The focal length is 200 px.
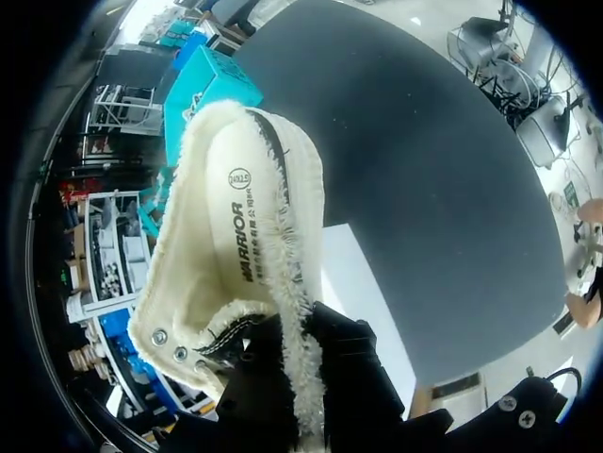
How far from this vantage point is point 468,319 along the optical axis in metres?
0.242

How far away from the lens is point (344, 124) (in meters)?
0.334

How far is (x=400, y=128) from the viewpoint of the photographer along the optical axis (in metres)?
0.281

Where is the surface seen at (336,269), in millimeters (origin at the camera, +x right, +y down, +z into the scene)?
(36, 46, 244)

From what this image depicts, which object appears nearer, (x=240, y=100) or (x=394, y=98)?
(x=394, y=98)

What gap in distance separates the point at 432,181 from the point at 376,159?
10.5 cm

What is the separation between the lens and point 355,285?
0.265 meters

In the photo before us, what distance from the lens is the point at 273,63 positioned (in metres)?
0.404

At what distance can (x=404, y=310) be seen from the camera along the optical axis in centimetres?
30.9

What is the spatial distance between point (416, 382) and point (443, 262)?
27.5 cm

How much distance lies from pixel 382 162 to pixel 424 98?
0.154 meters

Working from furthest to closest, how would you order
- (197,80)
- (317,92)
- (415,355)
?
(197,80) > (317,92) > (415,355)

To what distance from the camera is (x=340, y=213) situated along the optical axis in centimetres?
35.9

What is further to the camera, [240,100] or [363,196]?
[240,100]

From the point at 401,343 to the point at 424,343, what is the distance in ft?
0.152

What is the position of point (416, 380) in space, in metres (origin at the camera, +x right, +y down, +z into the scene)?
(0.234, 0.317, 0.290)

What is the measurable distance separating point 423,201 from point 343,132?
19.1 centimetres

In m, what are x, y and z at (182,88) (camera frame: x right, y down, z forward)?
(-0.494, -0.569, 0.509)

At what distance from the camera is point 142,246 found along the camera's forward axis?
1.544 metres

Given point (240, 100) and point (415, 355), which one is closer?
point (415, 355)

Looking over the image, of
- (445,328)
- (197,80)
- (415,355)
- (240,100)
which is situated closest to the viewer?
(445,328)

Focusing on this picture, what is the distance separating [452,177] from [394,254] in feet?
0.539

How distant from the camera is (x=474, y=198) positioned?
0.758 ft
